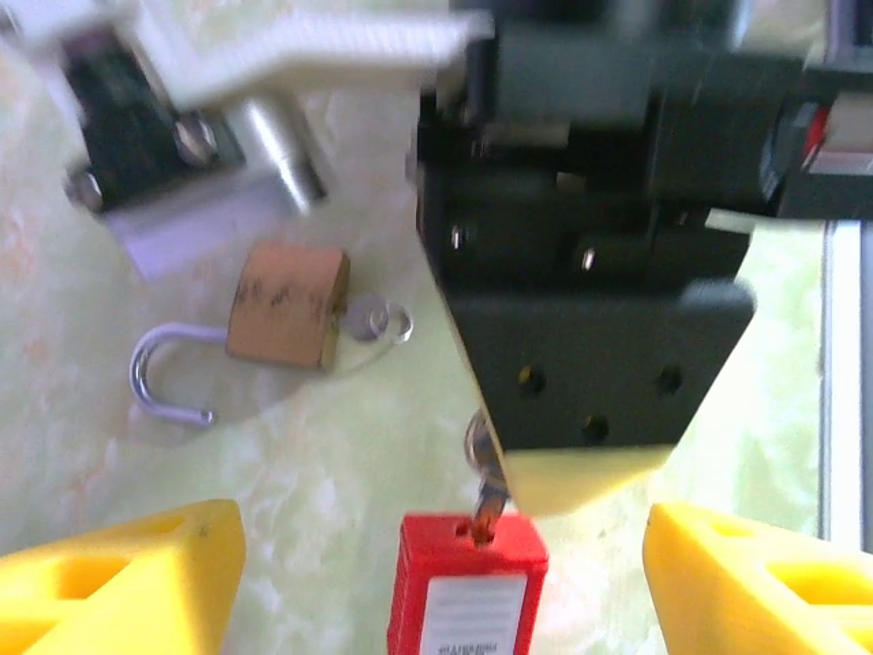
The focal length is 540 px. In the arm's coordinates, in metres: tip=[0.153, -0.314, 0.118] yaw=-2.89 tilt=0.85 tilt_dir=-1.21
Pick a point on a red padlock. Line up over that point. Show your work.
Red padlock: at (464, 587)
Spot straight below the gripper: (469, 501)
Gap right in the image ~ 0.000 m
Gap up in the image ~ -0.022 m
Image right, in the arm's axes = (cos(yaw), sin(yaw)) = (cos(-2.89), sin(-2.89)) = (-0.969, -0.249)
Image up, in the arm's axes = (-sin(yaw), cos(yaw)) = (0.249, -0.969)
Move = gap right * image right + gap up * image up = 0.000 * (-0.969, -0.249) + (-0.022) * (0.249, -0.969) = (-0.005, 0.021) m
New position = tip + move = (0.153, -0.314) + (-0.005, 0.021) = (0.148, -0.293) m
Distance to move = sqrt((-0.005)**2 + 0.021**2) = 0.022 m
Lined up to begin with (within 0.02 m)? 0.022 >= 0.02, so no
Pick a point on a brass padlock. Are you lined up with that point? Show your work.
Brass padlock: at (287, 303)
Spot straight below the gripper: (469, 501)
Gap right in the image ~ -0.072 m
Gap up in the image ~ 0.071 m
Image right, in the arm's axes = (cos(yaw), sin(yaw)) = (cos(-2.89), sin(-2.89)) = (-0.969, -0.249)
Image up, in the arm's axes = (-sin(yaw), cos(yaw)) = (0.249, -0.969)
Move = gap right * image right + gap up * image up = -0.072 * (-0.969, -0.249) + 0.071 * (0.249, -0.969) = (0.087, -0.051) m
New position = tip + move = (0.153, -0.314) + (0.087, -0.051) = (0.240, -0.365) m
Distance to move = sqrt(0.087**2 + (-0.051)**2) = 0.101 m
Lined up (within 0.02 m)? 0.101 >= 0.02, so no
